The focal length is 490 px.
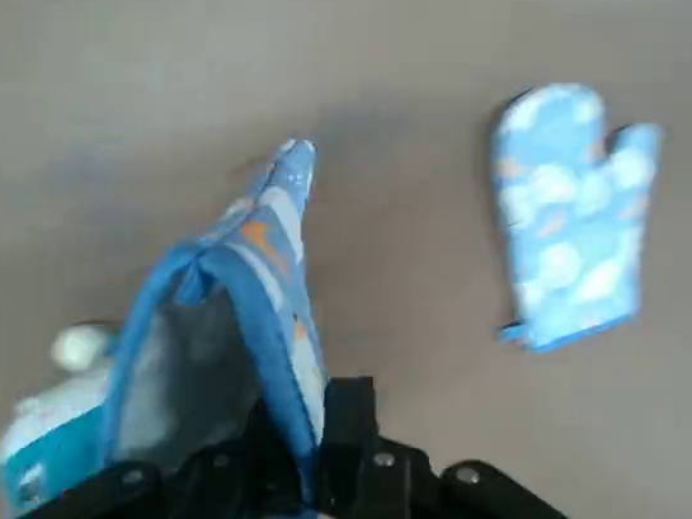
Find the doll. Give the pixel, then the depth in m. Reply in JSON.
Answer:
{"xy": [50, 442], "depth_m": 0.268}

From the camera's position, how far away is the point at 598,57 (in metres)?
0.446

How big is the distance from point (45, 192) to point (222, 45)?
174mm

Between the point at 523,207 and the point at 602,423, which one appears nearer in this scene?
the point at 523,207

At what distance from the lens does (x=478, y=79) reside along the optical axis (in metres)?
0.424

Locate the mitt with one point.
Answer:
(227, 308)

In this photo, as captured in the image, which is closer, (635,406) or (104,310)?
(104,310)

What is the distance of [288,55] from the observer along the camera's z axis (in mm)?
382

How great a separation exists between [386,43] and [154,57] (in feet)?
0.593

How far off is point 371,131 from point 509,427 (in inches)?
14.54

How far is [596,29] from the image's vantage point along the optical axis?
437 mm

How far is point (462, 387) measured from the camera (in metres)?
0.523

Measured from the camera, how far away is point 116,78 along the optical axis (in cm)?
35.8

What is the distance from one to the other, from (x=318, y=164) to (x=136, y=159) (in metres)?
0.142

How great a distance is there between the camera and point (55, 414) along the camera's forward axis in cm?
27.7

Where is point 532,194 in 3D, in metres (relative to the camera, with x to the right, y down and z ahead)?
(0.172, -0.060, 0.449)

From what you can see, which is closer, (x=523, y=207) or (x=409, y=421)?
(x=523, y=207)

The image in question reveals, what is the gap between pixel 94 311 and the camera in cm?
40.4

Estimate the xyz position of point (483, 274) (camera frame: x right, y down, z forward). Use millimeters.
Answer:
(136, 15, 486)
